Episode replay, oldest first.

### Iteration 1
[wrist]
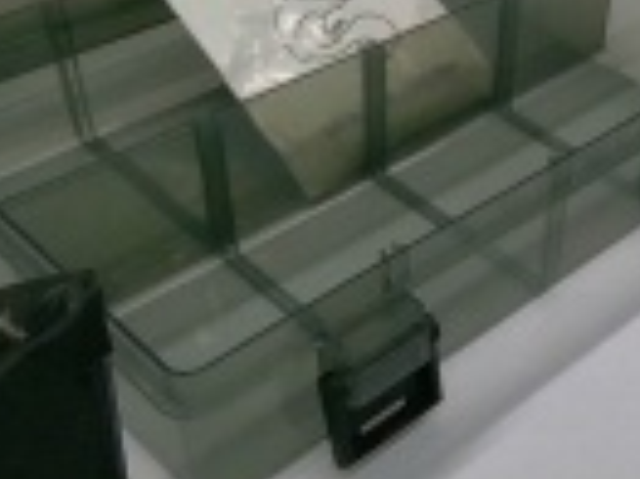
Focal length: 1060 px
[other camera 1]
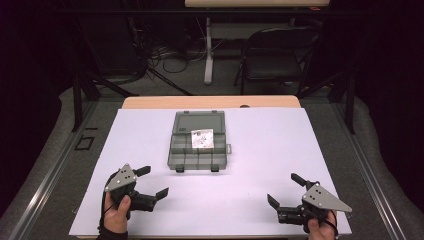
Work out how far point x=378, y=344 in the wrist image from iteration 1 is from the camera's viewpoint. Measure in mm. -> It's roughly 207 mm from the lens.

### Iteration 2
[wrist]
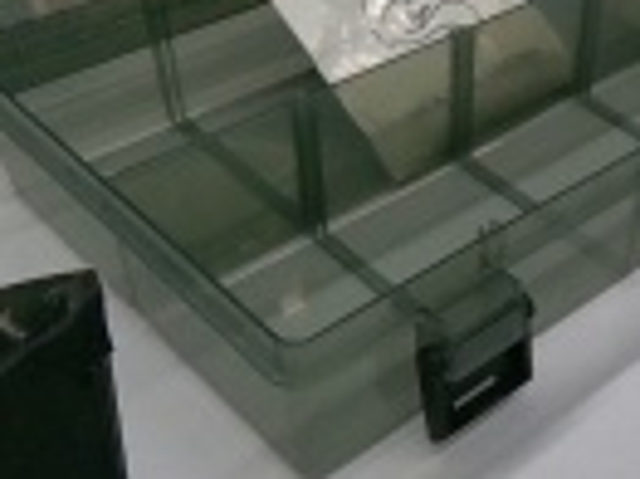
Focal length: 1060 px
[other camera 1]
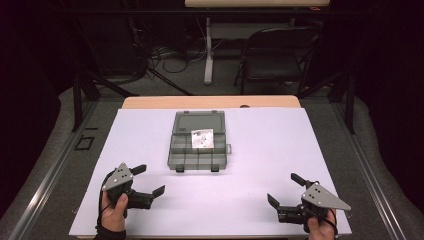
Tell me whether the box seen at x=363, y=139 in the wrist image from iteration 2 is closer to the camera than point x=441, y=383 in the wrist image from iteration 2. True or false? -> False
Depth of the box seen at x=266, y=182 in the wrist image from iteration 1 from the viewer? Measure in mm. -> Roughly 271 mm from the viewpoint.
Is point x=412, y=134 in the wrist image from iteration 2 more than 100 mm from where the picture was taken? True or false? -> True
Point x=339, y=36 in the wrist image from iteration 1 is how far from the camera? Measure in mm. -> 303 mm or so.
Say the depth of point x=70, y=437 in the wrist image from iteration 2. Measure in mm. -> The camera is 82 mm from point x=70, y=437 in the wrist image from iteration 2.
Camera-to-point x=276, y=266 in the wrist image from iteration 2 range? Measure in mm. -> Approximately 264 mm.
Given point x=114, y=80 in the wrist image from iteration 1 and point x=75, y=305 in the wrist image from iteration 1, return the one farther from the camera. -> I think point x=114, y=80 in the wrist image from iteration 1.
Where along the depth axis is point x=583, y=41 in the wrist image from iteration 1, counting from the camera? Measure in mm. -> Approximately 327 mm.
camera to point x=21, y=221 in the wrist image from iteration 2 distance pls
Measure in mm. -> Approximately 285 mm.
